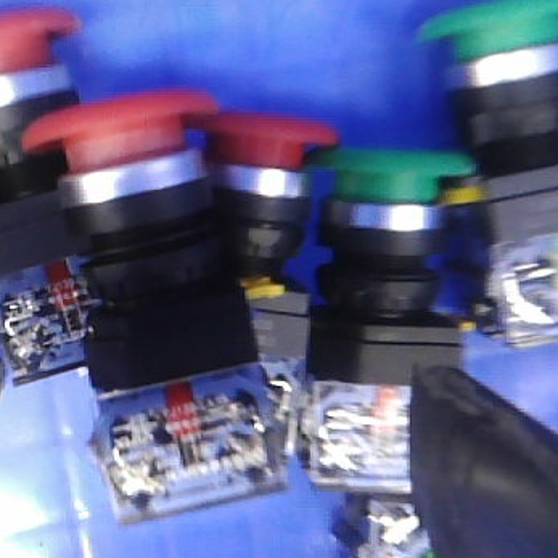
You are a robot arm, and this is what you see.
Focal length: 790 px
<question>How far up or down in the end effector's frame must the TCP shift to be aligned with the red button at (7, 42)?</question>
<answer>5.5 centimetres up</answer>
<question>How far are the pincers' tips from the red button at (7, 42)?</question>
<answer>8.5 centimetres</answer>
